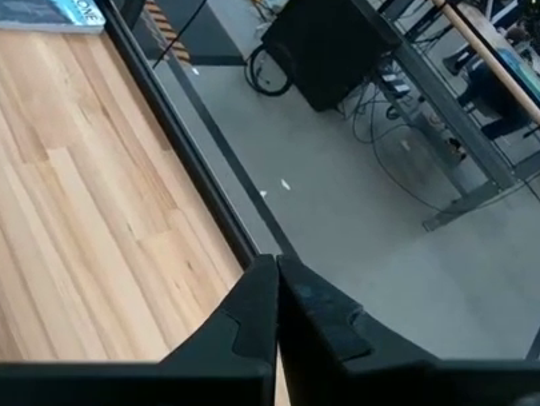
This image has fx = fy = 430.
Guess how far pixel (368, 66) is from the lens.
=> 103.1 inches.
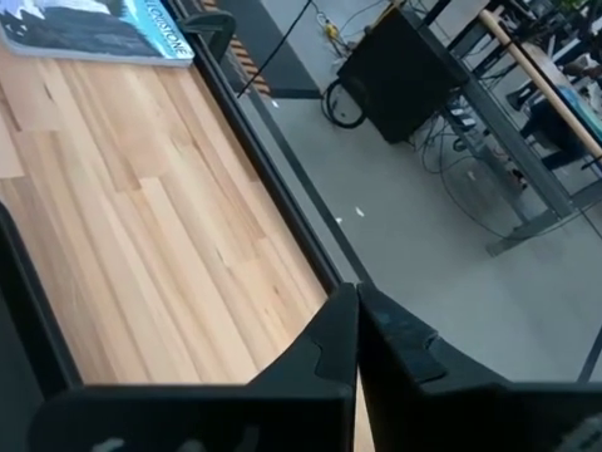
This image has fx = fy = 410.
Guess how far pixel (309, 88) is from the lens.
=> 106.7 inches.
